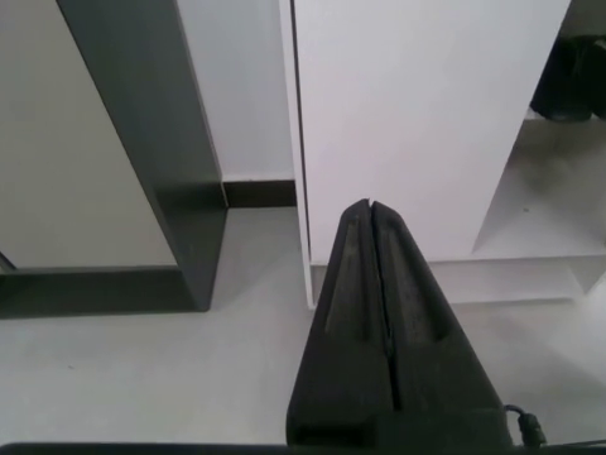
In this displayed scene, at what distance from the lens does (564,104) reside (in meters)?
0.562

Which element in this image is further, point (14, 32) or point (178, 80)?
point (178, 80)

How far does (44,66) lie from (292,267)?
55.2cm

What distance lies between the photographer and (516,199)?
75.9 centimetres

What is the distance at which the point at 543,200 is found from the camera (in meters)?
0.756

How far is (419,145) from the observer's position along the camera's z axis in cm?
53.3

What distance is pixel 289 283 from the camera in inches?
33.87

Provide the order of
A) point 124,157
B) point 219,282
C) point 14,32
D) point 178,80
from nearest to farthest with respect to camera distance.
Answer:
1. point 14,32
2. point 124,157
3. point 178,80
4. point 219,282

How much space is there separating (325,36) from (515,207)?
521 millimetres

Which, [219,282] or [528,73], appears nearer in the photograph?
[528,73]

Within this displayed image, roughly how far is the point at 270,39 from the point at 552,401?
82.1 cm

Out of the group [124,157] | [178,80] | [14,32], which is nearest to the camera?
[14,32]

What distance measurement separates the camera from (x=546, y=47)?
43.1 centimetres

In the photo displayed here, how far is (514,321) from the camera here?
787 millimetres

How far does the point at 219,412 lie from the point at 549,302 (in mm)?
684

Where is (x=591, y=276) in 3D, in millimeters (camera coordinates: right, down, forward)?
(580, 98, 774)

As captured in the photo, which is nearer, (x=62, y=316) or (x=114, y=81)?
(x=114, y=81)

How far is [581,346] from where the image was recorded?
752 millimetres

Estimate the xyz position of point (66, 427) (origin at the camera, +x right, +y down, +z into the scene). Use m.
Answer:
(-0.402, 0.342, 0.726)

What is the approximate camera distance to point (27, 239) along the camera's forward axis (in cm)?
66.3

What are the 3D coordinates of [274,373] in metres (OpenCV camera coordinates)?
(-0.051, 0.268, 0.758)

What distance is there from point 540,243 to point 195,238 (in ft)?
2.046

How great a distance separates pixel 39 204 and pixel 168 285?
0.255 m
